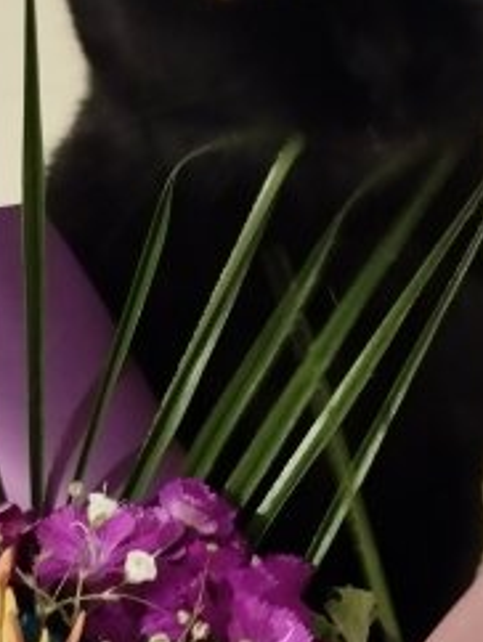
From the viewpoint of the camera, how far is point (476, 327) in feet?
2.25

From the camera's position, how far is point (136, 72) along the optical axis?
0.57 m

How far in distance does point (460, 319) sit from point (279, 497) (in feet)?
0.77

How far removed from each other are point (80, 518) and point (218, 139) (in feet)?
0.64

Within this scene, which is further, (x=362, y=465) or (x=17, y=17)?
(x=17, y=17)

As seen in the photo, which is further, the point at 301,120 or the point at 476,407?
the point at 476,407

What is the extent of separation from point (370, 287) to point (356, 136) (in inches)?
3.7

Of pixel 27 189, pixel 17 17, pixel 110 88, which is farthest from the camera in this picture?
pixel 17 17

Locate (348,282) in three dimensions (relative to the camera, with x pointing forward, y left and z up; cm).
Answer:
(55, -4, 1)

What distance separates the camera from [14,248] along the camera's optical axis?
0.52m

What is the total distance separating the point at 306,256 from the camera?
21.6 inches

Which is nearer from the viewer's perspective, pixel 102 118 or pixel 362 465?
pixel 362 465

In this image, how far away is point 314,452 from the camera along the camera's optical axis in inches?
17.8

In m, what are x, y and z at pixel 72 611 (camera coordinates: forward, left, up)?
(0.39, 0.04, -0.07)

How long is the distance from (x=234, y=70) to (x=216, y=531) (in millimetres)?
191

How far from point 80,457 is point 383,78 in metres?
0.17

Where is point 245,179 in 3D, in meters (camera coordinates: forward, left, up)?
(0.55, 0.00, 0.05)

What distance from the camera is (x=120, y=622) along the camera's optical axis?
1.27 feet

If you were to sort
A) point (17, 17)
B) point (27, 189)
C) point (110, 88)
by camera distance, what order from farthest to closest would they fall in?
1. point (17, 17)
2. point (110, 88)
3. point (27, 189)

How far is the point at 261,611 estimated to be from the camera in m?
0.39

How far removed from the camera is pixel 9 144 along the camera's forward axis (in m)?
0.85

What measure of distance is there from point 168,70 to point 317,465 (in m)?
0.16

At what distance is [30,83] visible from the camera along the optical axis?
1.52 ft
